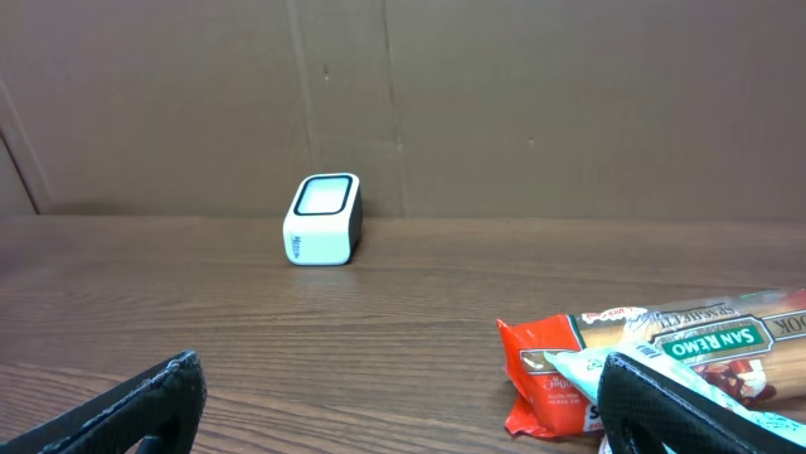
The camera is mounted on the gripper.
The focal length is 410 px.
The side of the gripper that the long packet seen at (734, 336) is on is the right.
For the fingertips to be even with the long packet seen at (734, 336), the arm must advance 0.160 metres.
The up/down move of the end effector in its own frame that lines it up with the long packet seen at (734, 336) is 0.121 metres down.
